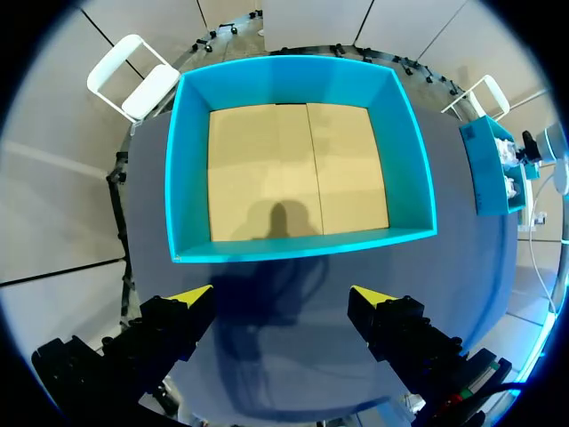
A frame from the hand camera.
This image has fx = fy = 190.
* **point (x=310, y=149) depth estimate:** 34.8 centimeters.
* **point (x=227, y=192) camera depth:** 34.3 centimeters.
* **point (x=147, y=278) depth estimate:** 33.8 centimeters.
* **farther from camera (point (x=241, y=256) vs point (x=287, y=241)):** Point (x=287, y=241).
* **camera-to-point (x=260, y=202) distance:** 34.4 centimeters.
